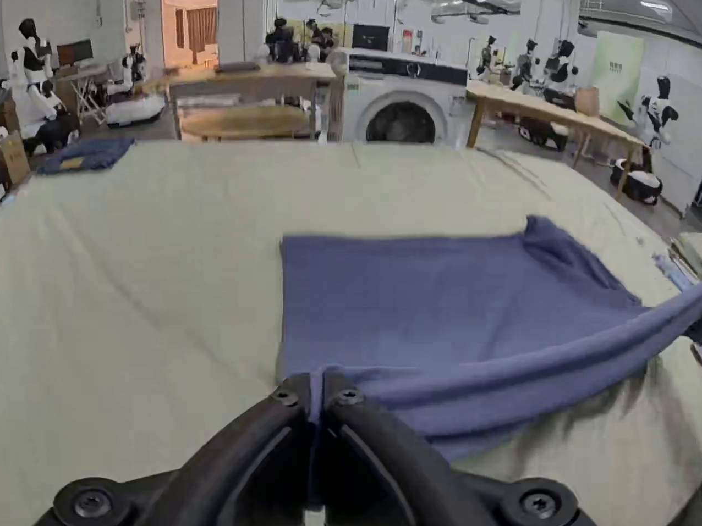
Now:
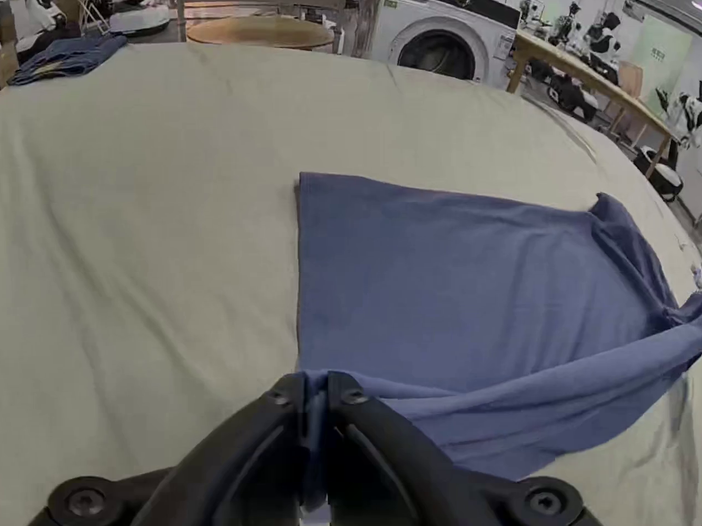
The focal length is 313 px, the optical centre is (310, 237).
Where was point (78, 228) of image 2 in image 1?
[130, 282]
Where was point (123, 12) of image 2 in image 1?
[118, 103]
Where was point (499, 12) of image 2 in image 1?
[448, 76]
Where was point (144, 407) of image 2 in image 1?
[191, 385]
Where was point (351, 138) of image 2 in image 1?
[322, 208]
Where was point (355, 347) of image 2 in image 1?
[328, 339]
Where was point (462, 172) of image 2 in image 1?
[410, 220]
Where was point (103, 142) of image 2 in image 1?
[137, 223]
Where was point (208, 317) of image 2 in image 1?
[231, 329]
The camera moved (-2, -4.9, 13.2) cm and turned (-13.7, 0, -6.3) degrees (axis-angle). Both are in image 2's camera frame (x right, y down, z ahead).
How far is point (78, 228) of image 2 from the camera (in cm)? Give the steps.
Same point in image 1: (130, 282)
Lens distortion: too large to triangulate
Estimated depth ≈ 25.3 cm
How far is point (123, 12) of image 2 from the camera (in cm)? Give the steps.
Same point in image 1: (118, 103)
Lens distortion: too large to triangulate
Estimated depth ≈ 239.2 cm
